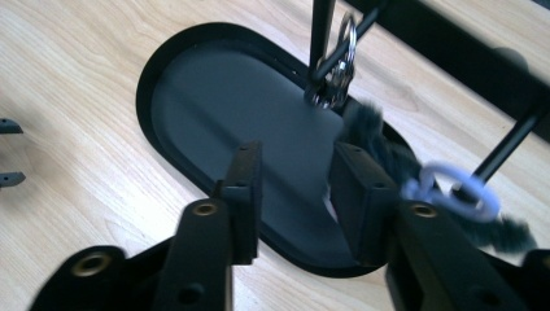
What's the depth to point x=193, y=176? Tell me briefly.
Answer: The camera is separated from point x=193, y=176 by 28.6 centimeters.
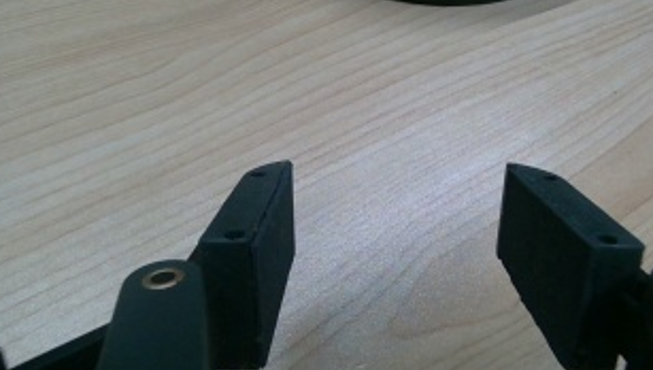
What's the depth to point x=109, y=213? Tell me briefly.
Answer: The camera is separated from point x=109, y=213 by 14.2 centimeters.
